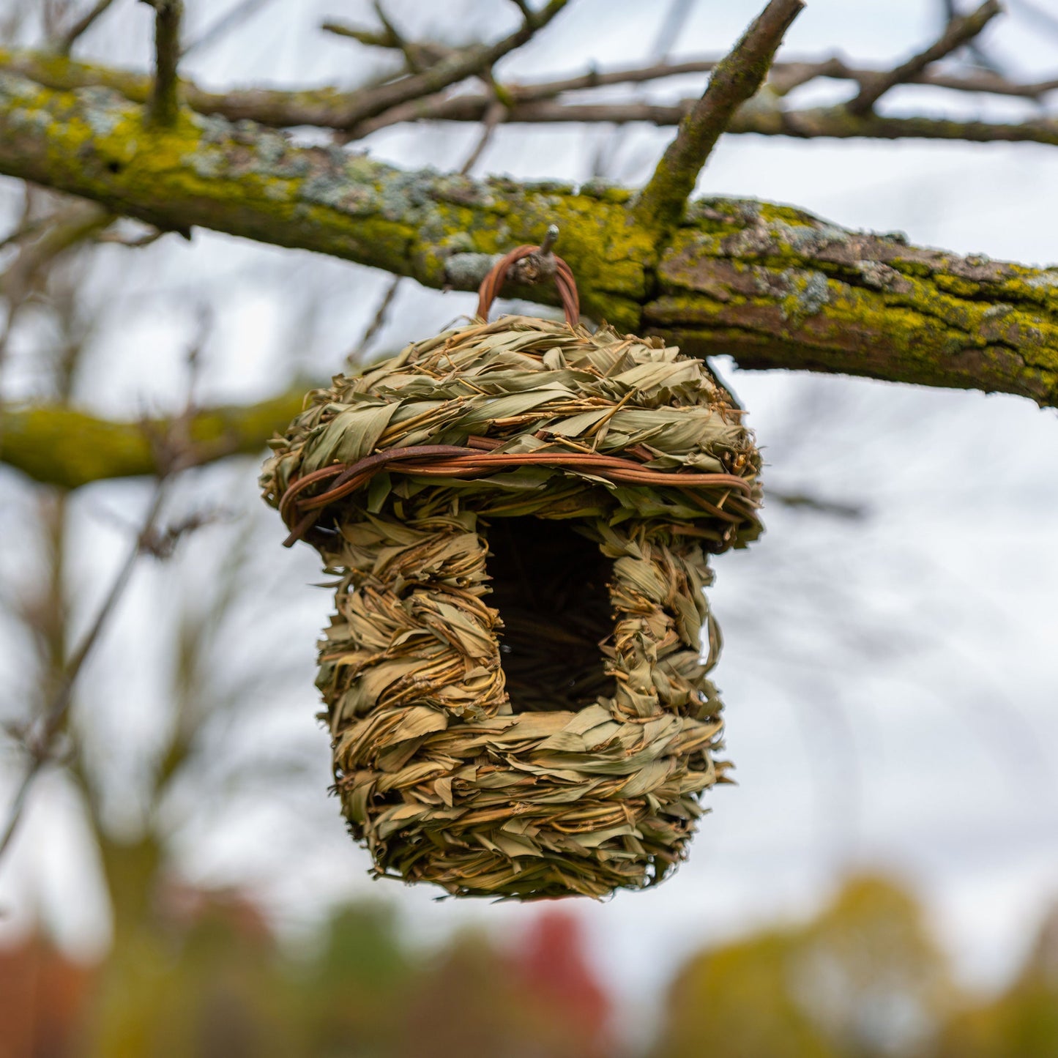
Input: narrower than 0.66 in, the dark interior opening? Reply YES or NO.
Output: NO
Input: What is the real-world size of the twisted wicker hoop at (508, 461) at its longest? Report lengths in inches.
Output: 4.7 in
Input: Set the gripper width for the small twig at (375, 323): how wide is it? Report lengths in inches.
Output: 0.2 in
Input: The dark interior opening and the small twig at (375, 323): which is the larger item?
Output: The dark interior opening
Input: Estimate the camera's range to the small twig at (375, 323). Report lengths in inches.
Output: 22.9 in
